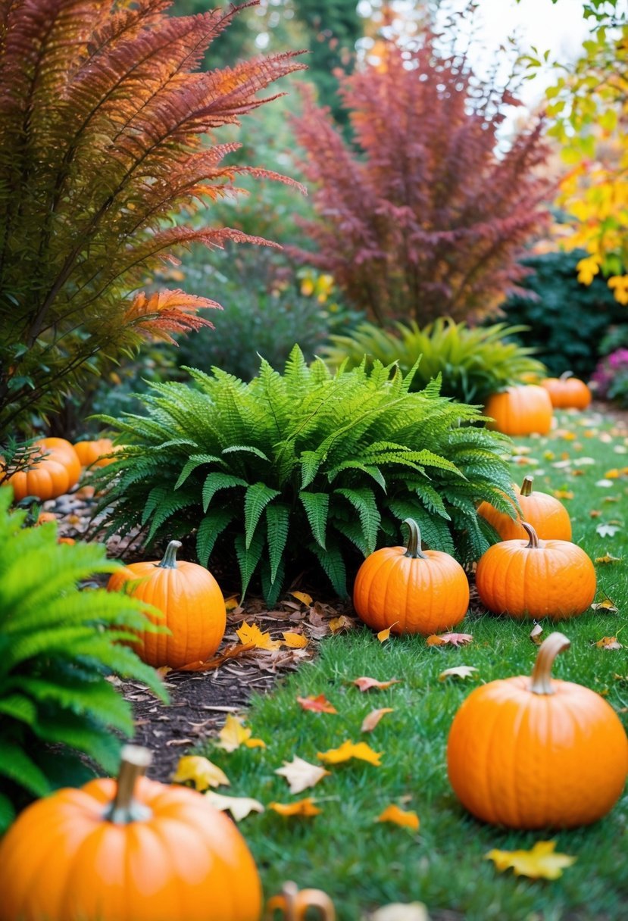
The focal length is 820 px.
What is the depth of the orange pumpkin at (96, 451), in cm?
559.0
